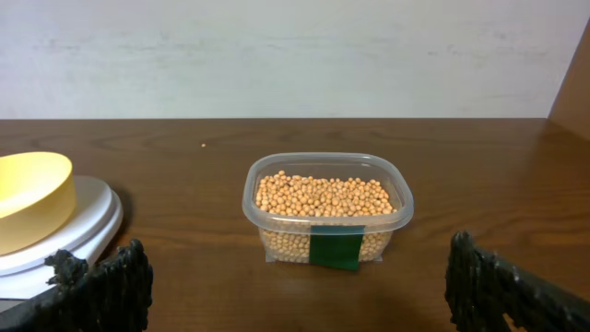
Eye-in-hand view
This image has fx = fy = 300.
Is the horizontal gap from the pale yellow bowl at <40, 207> to the right edge bigger than half the image width? yes
To grab the white scale at <87, 231>, should the gripper move toward the left or right side of the image? left
Is the horizontal gap from the pale yellow bowl at <40, 207> to the left edge bigger than half the image width? no
